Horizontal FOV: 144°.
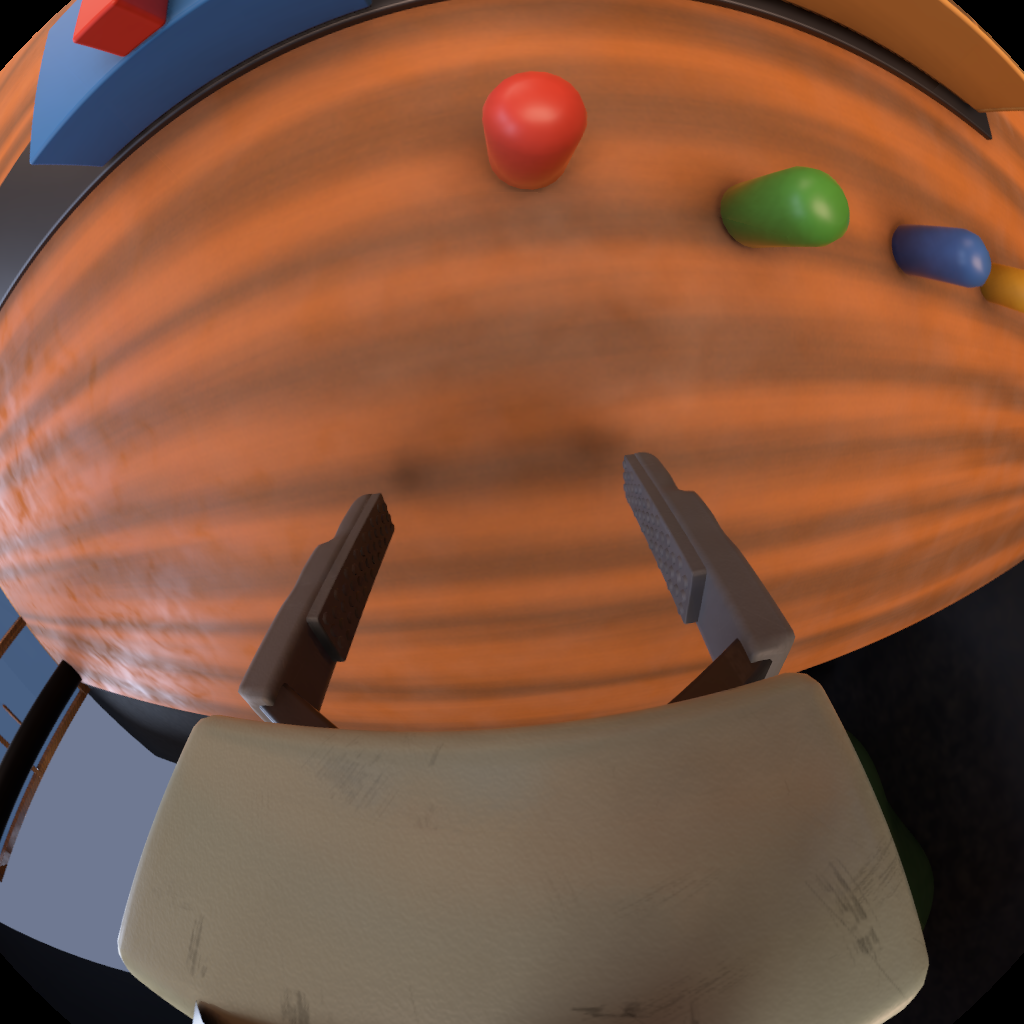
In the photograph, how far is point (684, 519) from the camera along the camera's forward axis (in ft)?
0.297

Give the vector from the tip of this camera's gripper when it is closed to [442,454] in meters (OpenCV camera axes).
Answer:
(-0.024, -0.016, 0.023)

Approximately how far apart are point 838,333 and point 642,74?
0.433ft

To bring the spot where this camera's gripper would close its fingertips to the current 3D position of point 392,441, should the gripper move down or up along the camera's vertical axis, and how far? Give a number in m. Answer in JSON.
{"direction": "up", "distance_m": 0.022}

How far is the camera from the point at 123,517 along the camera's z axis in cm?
17.1

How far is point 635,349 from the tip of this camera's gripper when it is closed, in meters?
0.072

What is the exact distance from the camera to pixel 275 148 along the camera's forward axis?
89mm

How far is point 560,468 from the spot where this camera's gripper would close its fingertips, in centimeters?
3.6

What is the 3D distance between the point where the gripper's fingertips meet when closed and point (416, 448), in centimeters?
4.5

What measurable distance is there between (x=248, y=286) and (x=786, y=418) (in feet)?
0.753

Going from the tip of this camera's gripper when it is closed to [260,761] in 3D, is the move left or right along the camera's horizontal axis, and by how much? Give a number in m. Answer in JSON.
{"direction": "left", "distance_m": 0.028}

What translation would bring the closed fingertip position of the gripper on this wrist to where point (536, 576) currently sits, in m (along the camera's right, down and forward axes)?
(0.014, 0.037, 0.056)

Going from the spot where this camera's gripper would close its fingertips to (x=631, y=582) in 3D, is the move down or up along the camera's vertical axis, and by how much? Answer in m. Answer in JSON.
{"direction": "down", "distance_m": 0.041}

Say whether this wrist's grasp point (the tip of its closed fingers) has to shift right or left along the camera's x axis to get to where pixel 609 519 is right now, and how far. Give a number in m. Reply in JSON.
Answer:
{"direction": "right", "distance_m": 0.045}

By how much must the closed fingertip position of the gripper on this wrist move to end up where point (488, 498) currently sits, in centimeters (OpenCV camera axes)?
(-0.7, 0.1, 3.3)

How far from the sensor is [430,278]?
0.402 feet

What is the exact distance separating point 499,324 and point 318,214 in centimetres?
8.0

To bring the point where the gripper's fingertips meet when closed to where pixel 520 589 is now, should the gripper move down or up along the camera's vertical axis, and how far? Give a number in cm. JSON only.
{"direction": "down", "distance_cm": 4.4}

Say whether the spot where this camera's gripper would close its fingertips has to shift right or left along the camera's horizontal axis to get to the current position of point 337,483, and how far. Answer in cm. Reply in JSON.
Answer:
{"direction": "left", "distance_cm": 7.2}

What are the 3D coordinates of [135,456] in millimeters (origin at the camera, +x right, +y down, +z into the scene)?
(-203, -30, 151)
